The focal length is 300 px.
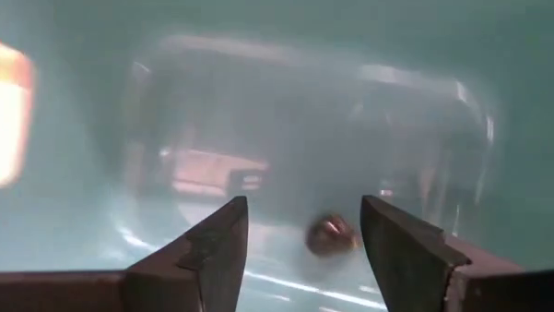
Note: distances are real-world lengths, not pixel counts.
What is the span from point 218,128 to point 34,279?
12.5cm

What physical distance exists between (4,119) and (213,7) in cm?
13.8

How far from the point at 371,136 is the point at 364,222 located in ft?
0.182

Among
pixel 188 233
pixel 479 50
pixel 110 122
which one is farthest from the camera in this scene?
pixel 110 122

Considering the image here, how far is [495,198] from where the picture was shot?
0.141m

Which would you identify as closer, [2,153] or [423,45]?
[423,45]

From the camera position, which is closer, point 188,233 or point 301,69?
point 188,233

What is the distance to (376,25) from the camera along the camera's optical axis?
5.79 inches

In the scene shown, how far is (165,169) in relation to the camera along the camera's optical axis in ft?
0.520

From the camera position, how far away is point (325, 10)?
15.0 centimetres

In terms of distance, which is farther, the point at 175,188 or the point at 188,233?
the point at 175,188

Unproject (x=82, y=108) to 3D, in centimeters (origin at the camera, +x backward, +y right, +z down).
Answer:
(-16.7, -10.9, -2.7)

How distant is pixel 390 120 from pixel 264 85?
65 millimetres

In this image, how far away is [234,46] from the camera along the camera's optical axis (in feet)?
0.510

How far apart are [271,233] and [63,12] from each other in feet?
0.553

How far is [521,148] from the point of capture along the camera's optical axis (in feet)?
0.457

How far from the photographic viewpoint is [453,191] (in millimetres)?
143

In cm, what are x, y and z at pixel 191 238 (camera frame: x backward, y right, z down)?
(-7.1, -2.0, 2.0)

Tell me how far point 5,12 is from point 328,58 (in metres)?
0.186

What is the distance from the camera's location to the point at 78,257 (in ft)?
0.551

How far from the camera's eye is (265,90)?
152 millimetres

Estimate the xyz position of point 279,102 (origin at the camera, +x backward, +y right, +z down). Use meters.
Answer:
(-0.149, 0.001, -0.027)

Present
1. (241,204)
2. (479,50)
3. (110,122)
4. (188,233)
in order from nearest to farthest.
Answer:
(188,233), (241,204), (479,50), (110,122)
